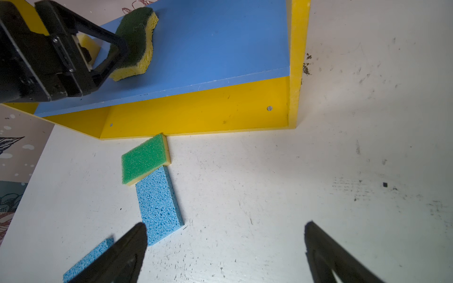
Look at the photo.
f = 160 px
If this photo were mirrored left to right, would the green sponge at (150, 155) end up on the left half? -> No
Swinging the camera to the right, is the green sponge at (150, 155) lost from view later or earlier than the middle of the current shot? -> Earlier
